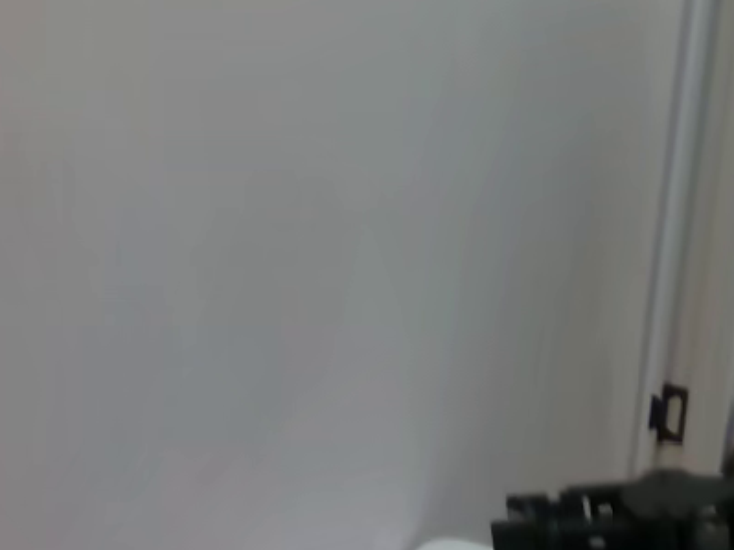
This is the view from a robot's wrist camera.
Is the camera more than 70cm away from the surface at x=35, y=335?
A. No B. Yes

A. No

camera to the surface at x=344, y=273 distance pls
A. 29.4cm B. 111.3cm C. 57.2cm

C. 57.2cm

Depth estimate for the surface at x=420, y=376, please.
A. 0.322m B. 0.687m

B. 0.687m

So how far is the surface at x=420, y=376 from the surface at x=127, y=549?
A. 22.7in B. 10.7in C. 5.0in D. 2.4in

B. 10.7in

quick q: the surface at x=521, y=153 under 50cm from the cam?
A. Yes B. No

B. No

